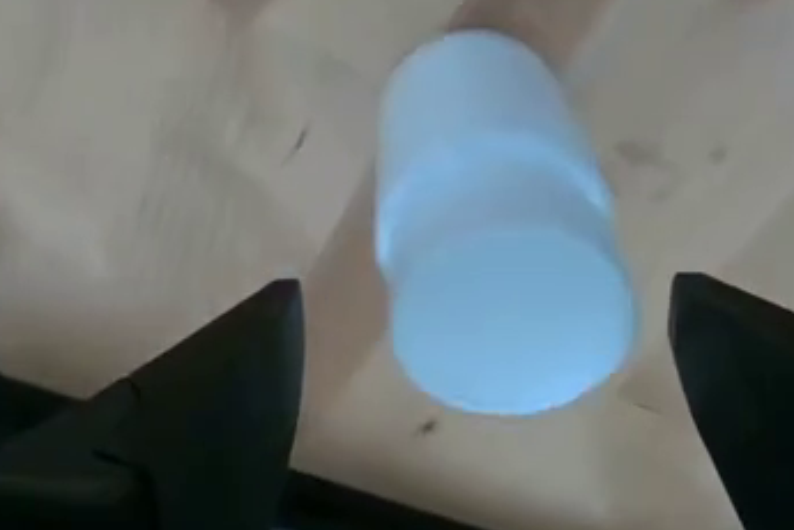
| planar end effector move to the pill bottle | 0.1 centimeters to the right and 1.3 centimeters up. |
